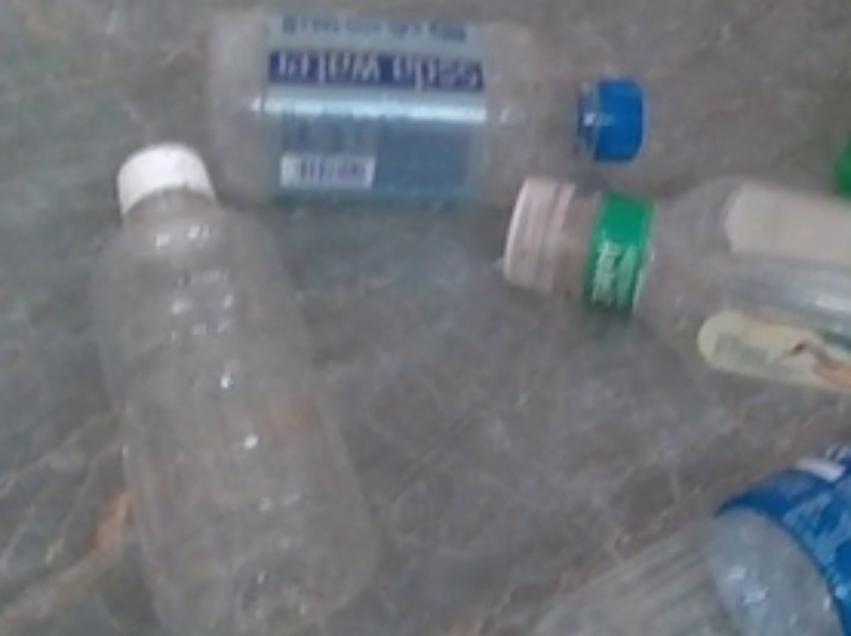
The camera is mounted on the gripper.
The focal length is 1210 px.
To help someone find the blue-capped bottle at pixel x=327, y=106, should I tell them to look left of the white cap at pixel x=161, y=167 in the image?
=> no
Measuring horizontal pixel position from the image's left edge, is the white cap at pixel x=161, y=167 nearer to that edge than the blue-capped bottle at pixel x=327, y=106?
=> yes
